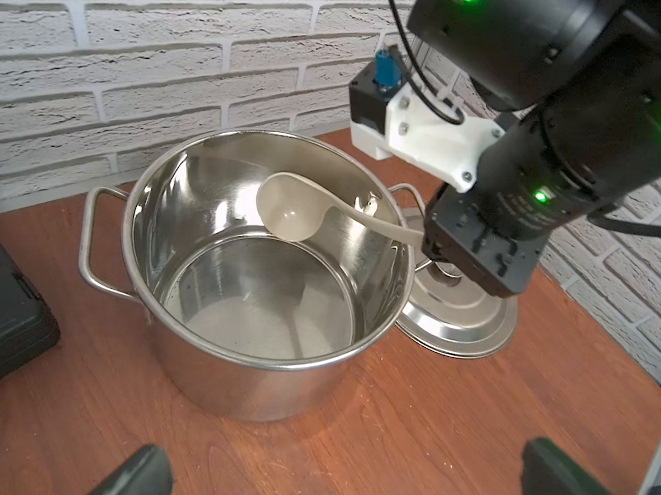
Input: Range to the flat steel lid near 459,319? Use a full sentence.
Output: Looking through the camera, the flat steel lid near 459,319 is about 536 mm away.
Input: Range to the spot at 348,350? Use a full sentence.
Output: Looking through the camera, the spot at 348,350 is about 307 mm away.
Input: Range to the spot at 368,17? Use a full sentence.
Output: Looking through the camera, the spot at 368,17 is about 636 mm away.
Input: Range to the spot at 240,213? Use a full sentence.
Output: Looking through the camera, the spot at 240,213 is about 488 mm away.
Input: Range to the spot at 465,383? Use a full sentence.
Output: Looking through the camera, the spot at 465,383 is about 497 mm away.
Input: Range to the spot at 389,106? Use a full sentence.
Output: Looking through the camera, the spot at 389,106 is about 236 mm away.
